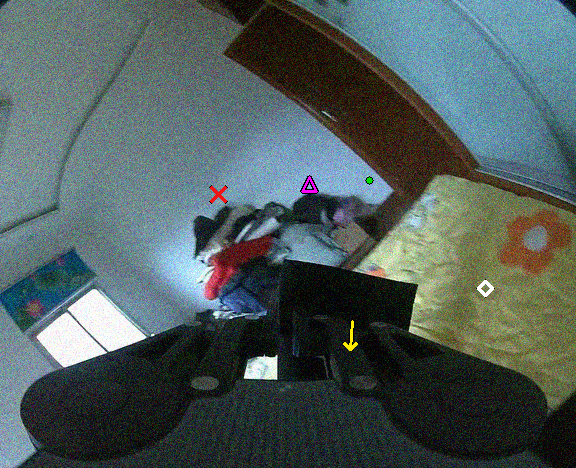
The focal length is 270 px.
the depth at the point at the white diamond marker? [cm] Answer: 23
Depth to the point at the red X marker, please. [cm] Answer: 246
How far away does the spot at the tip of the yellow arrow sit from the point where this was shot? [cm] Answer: 7
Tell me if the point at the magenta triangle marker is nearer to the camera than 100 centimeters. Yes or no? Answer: no
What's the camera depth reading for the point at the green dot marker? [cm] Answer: 220
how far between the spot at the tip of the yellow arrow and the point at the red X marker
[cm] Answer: 251
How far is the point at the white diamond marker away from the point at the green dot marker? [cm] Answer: 212
